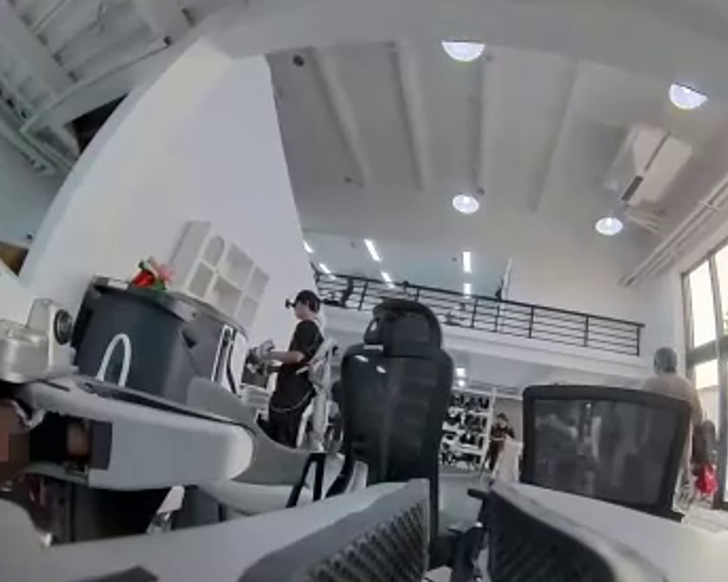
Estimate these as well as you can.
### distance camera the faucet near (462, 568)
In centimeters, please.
40.7 cm

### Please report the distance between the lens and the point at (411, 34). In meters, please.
1.238 m

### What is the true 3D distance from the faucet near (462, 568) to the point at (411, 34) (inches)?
70.7 in

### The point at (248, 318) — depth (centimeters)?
320.0 cm

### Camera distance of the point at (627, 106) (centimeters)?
310.7 cm

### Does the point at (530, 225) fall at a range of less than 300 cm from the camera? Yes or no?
No

